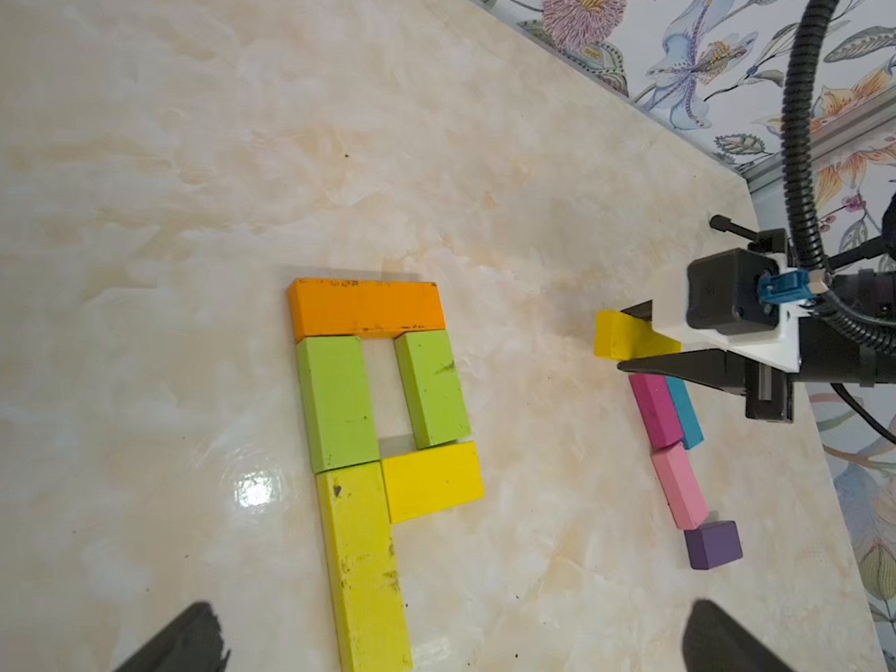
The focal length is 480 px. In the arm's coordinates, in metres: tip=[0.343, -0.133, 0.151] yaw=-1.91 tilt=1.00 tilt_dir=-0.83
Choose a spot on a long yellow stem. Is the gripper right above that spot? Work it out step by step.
Long yellow stem: pixel (368, 578)
Where the gripper would land: (263, 594)
Gap right in the picture ≈ 0.042 m
Gap up in the picture ≈ 0.005 m
Picture right, in the arm's axes = (cos(yaw), sin(yaw)) = (cos(-1.91), sin(-1.91)) = (-0.333, -0.943)
Picture up, in the arm's axes = (-sin(yaw), cos(yaw)) = (0.943, -0.333)
Move = gap right · picture right + gap up · picture up = 0.042 · (-0.333, -0.943) + 0.005 · (0.943, -0.333) = (-0.009, -0.041) m
Goal = tip + move = (0.343, -0.133) + (-0.009, -0.041) = (0.334, -0.174) m
Length of the move = √((-0.009)² + (-0.041)²) = 0.042 m
Lined up (within 0.02 m)? 0.042 ≥ 0.02, so no
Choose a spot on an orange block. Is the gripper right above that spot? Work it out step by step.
Orange block: pixel (368, 308)
Where the gripper would land: (263, 594)
Gap right in the picture ≈ 0.032 m
Gap up in the picture ≈ 0.128 m
Picture right, in the arm's axes = (cos(yaw), sin(yaw)) = (cos(-1.91), sin(-1.91)) = (-0.333, -0.943)
Picture up, in the arm's axes = (-sin(yaw), cos(yaw)) = (0.943, -0.333)
Move = gap right · picture right + gap up · picture up = 0.032 · (-0.333, -0.943) + 0.128 · (0.943, -0.333) = (0.110, -0.073) m
Goal = tip + move = (0.343, -0.133) + (0.110, -0.073) = (0.453, -0.206) m
Length of the move = √(0.110² + (-0.073)²) = 0.132 m
Lined up (within 0.02 m)? 0.132 ≥ 0.02, so no
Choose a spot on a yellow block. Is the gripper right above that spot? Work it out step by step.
Yellow block: pixel (619, 334)
Where the gripper would land: (263, 594)
Gap right in the picture ≈ 0.184 m
Gap up in the picture ≈ 0.136 m
Picture right, in the arm's axes = (cos(yaw), sin(yaw)) = (cos(-1.91), sin(-1.91)) = (-0.333, -0.943)
Picture up, in the arm's axes = (-sin(yaw), cos(yaw)) = (0.943, -0.333)
Move = gap right · picture right + gap up · picture up = 0.184 · (-0.333, -0.943) + 0.136 · (0.943, -0.333) = (0.067, -0.219) m
Goal = tip + move = (0.343, -0.133) + (0.067, -0.219) = (0.410, -0.352) m
Length of the move = √(0.067² + (-0.219)²) = 0.229 m
Lined up (within 0.02 m)? 0.229 ≥ 0.02, so no
